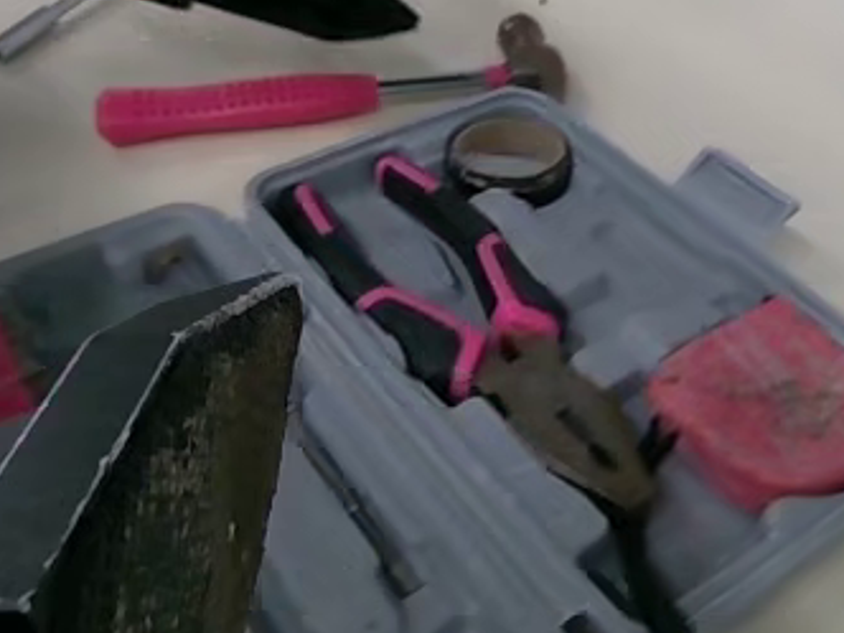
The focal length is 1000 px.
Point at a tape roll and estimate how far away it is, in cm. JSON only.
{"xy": [522, 156], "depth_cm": 35.8}
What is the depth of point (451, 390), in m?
0.266
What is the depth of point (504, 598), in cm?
22.0
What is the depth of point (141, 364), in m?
0.069
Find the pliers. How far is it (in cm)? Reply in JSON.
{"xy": [573, 423], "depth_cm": 25.6}
